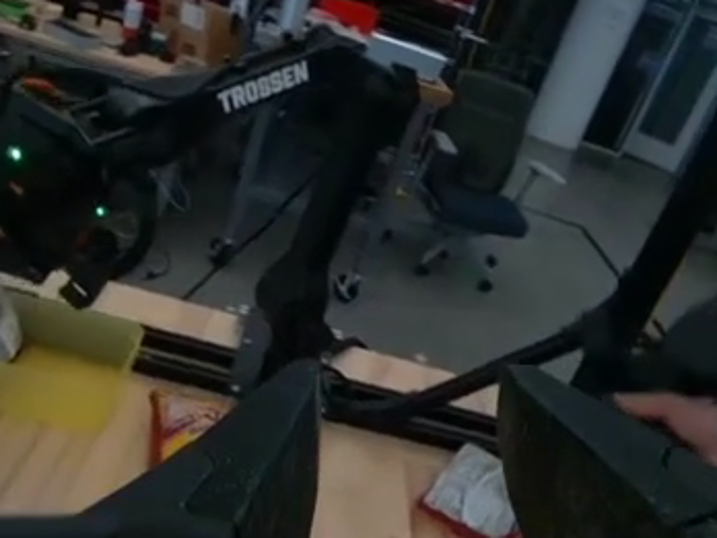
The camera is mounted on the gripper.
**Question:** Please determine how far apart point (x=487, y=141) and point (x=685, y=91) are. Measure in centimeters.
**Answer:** Roughly 305.3 cm in a straight line.

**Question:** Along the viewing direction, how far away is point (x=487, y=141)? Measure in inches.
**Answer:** Looks like 138.2 in.

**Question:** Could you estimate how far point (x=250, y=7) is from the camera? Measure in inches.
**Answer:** Roughly 106.9 in from the viewpoint.

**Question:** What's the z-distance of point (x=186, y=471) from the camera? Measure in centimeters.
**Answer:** Approximately 6.8 cm.

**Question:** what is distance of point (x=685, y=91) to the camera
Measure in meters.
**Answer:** Roughly 5.600 m from the viewpoint.

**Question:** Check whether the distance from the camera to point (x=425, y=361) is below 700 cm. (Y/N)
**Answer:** Y

